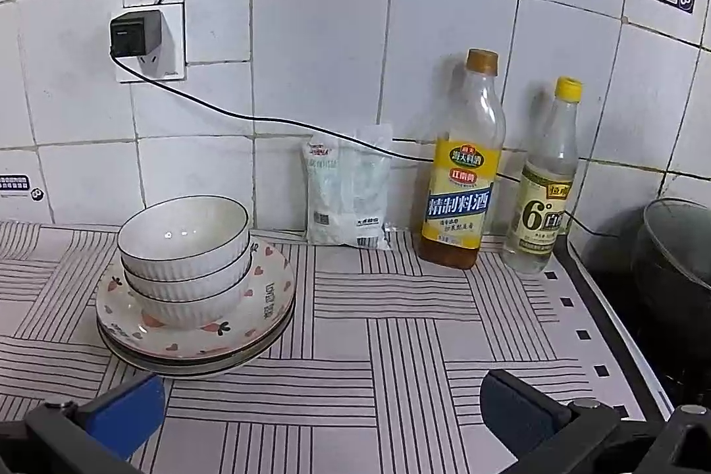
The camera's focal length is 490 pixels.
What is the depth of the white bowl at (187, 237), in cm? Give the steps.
Physical span ≈ 11.9 cm
Edge pixels: (121, 255), (248, 221)
Span in the image = sqrt((248 - 121)^2 + (255 - 221)^2) = 131 px
Distance = focal length * physical span / span in the image = 490 * 11.9 / 131 = 44.5 cm
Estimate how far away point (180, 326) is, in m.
0.443
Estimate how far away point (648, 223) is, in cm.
53.0
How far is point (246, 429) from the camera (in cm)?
39.4
